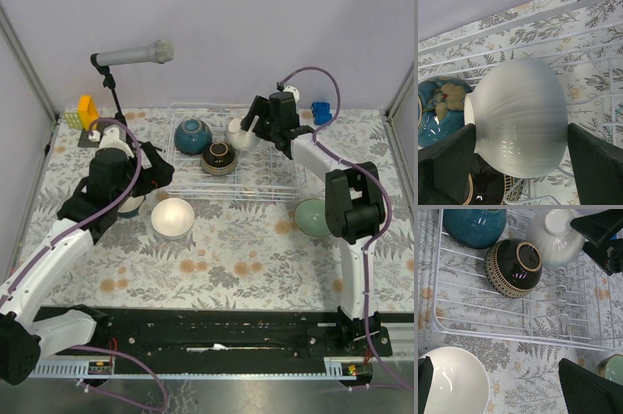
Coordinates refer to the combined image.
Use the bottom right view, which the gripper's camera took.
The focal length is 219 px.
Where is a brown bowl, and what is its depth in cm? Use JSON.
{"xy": [513, 267], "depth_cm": 36.1}
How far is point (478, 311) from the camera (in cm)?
40.3
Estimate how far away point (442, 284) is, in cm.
37.7
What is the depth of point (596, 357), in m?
0.55
